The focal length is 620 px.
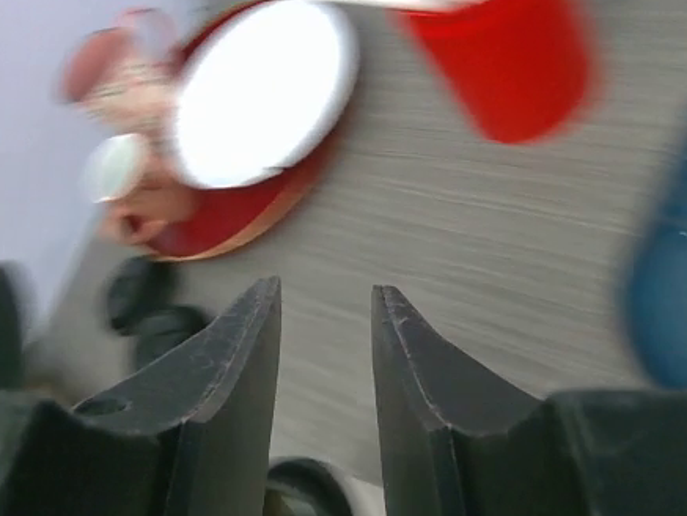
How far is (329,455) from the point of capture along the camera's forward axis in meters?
0.454

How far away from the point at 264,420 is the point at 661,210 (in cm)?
32.2

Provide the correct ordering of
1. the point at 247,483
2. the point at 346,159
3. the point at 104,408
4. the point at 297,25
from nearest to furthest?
the point at 104,408 → the point at 247,483 → the point at 346,159 → the point at 297,25

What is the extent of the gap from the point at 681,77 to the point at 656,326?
18.2 cm

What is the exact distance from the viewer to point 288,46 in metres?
0.597

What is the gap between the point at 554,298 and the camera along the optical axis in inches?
16.13

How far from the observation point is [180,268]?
606 mm

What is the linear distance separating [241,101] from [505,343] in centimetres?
35.7

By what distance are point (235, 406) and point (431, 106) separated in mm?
463

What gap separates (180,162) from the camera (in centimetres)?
58.6

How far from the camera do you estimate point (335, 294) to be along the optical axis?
1.644 ft

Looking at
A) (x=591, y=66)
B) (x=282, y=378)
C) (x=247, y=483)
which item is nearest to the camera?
(x=247, y=483)

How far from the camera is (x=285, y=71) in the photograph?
59.3cm

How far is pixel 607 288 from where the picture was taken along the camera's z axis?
0.394 meters

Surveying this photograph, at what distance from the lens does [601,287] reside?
0.396 metres

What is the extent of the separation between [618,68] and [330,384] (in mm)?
315

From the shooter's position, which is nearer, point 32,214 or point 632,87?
point 632,87

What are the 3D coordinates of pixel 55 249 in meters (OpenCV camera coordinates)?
(-0.359, -0.011, 0.759)

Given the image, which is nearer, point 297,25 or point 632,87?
point 632,87

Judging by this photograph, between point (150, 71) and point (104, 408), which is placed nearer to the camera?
point (104, 408)

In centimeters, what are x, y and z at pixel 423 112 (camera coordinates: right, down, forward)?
(6.8, -12.3, 51.7)

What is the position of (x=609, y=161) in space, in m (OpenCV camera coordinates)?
(0.182, -0.067, 0.421)

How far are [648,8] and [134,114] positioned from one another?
46.7 cm
